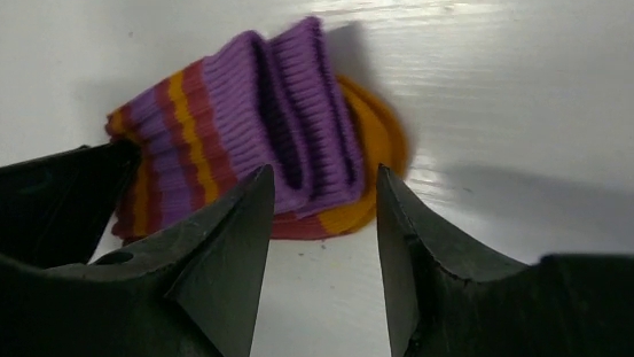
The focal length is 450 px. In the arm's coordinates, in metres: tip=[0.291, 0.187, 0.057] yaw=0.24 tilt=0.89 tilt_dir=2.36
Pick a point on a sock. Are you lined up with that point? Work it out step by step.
Sock: at (382, 137)
Where the gripper would land if lowered vertically: (374, 158)
Offset right in the image ≈ 0.002 m
Offset up in the image ≈ 0.009 m
Image right, in the arm's axes = (cos(yaw), sin(yaw)) = (cos(0.24), sin(0.24)) = (0.971, 0.238)
Image up, in the arm's axes = (-sin(yaw), cos(yaw)) = (-0.238, 0.971)
Move = offset right × image right + offset up × image up = 0.002 × (0.971, 0.238) + 0.009 × (-0.238, 0.971) = (0.000, 0.009) m
New position = tip + move = (0.291, 0.187) + (0.000, 0.009) = (0.291, 0.196) m
Distance to move = √(0.000² + 0.009²) = 0.009 m
Lined up (within 0.02 m)? 0.009 < 0.02, so yes
